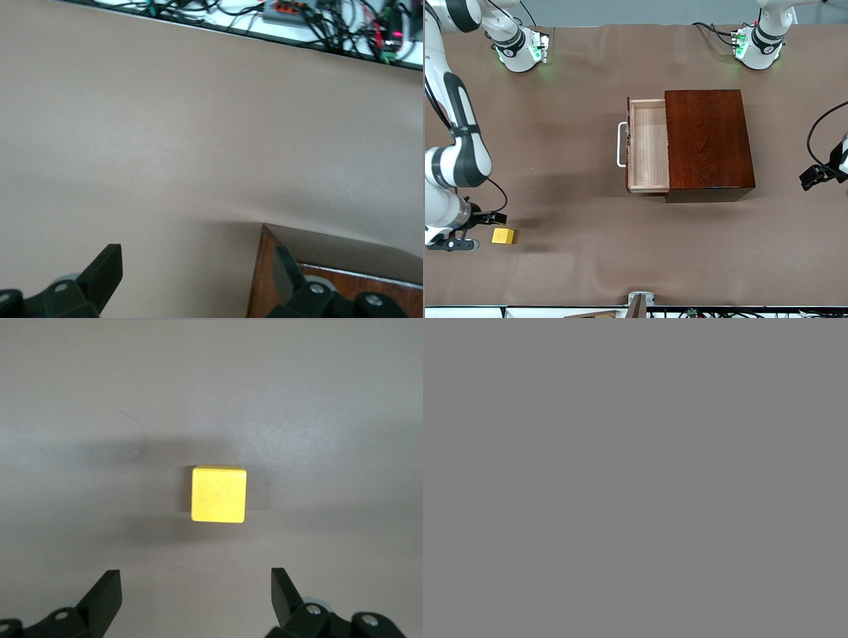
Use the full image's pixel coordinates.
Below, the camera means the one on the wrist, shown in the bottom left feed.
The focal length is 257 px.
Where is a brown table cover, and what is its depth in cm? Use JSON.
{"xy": [330, 399], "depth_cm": 27.1}
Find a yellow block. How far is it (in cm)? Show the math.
Pixel: (219, 494)
Edges: (191, 493), (246, 495)
Size in pixels = √((246 - 191)² + (495 - 493)²) = 55 px
Physical size ≈ 4.9 cm
Distance = focal length · physical size / size in pixels = 257 · 4.9 / 55 = 22.9 cm
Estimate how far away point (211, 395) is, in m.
0.273
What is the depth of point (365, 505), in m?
0.284
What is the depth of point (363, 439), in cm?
27.5
